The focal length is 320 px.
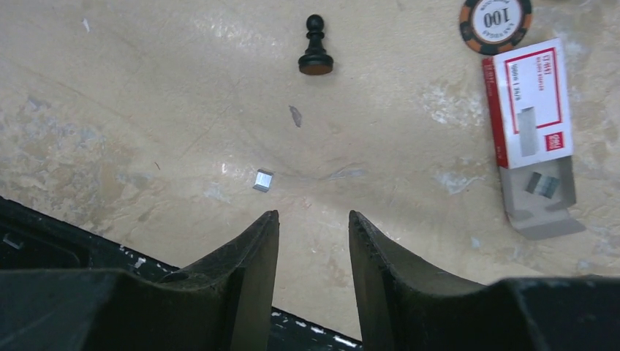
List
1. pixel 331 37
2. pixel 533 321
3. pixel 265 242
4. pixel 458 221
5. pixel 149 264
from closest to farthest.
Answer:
1. pixel 533 321
2. pixel 265 242
3. pixel 331 37
4. pixel 458 221
5. pixel 149 264

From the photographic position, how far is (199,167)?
0.721 feet

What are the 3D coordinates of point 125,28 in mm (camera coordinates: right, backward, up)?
(-122, -201, 97)

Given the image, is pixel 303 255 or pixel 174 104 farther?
pixel 303 255

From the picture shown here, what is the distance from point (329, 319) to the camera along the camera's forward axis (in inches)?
9.53

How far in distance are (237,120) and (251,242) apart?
12.6 cm

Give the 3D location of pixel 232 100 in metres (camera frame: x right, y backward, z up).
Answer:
(-0.055, -0.207, 0.052)

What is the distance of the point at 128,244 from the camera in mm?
239

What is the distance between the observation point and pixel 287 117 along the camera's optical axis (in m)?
0.207

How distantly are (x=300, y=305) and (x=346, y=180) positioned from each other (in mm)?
104

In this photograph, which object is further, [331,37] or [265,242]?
[331,37]

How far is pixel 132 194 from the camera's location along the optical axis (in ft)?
0.750

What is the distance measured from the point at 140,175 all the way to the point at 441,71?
214mm

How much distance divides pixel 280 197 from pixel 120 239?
12.9 centimetres

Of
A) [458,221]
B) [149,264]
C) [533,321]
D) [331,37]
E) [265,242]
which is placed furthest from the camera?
[149,264]

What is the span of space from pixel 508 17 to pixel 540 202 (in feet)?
0.385

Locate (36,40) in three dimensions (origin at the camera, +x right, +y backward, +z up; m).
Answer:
(-0.184, -0.207, 0.092)

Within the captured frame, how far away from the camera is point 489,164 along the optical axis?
0.205m

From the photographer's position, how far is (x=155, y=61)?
8.05 inches

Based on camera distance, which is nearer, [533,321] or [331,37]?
[533,321]

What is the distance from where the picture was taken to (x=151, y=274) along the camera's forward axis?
24.0 cm

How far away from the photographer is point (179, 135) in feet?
0.707

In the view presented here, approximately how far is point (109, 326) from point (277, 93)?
0.608 feet
